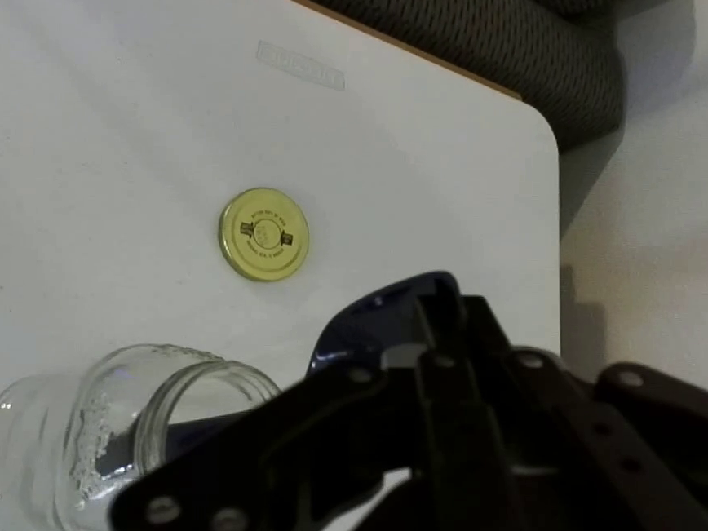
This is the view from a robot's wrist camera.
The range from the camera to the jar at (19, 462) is 31.9 cm.
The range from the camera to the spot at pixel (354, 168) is 47.7 cm.
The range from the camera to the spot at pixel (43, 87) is 35.6 cm.
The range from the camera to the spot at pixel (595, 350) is 81.2 cm.
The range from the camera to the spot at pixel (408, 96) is 52.0 cm.
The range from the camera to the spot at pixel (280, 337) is 41.8 cm.
